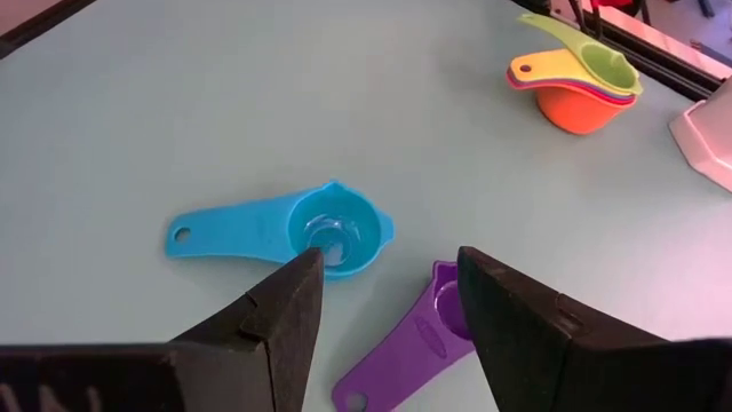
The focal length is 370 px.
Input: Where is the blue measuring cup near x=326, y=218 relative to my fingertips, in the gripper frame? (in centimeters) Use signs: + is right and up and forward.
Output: [-3.7, -3.9, 13.7]
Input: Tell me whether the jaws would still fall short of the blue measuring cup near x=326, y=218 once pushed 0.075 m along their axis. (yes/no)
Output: yes
